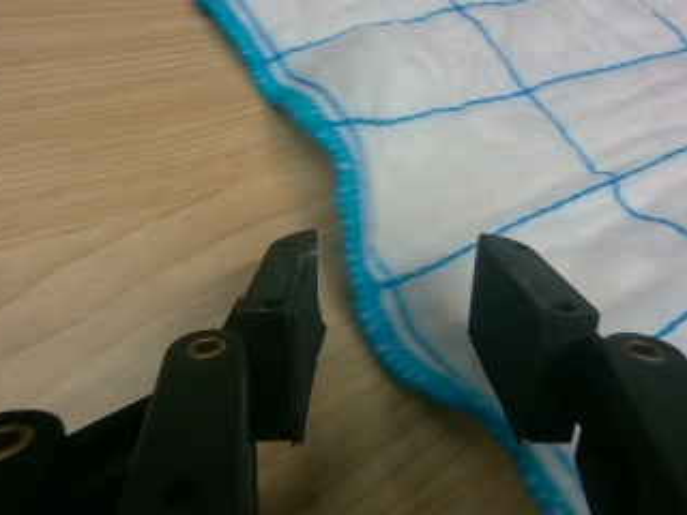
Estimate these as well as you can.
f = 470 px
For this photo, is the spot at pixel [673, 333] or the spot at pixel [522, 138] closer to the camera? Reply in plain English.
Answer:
Going with the spot at pixel [673, 333].
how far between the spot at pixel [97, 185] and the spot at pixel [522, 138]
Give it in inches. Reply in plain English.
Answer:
Around 5.0 inches.
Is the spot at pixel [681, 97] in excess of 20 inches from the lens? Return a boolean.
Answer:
False
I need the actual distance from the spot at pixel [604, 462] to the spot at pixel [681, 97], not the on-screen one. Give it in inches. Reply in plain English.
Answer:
Somewhere around 6.8 inches.
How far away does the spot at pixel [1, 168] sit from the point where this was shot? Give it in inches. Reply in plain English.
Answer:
Close to 4.7 inches.
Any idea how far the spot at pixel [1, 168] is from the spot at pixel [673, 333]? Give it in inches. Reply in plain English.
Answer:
Around 7.1 inches.
